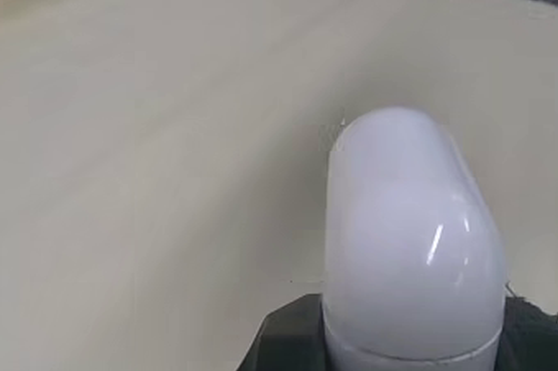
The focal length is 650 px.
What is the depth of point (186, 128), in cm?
34.5
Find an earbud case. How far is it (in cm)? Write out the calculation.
Location: (411, 274)
Endpoints: (322, 301), (503, 310)
Apparent size = √((503 - 322)² + (310 - 301)²) = 181 px
True size ≈ 2.0 cm
Distance from the camera = focal length · true size / apparent size = 650 · 2.0 / 181 = 7.2 cm
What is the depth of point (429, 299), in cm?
6.6
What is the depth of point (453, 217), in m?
0.07
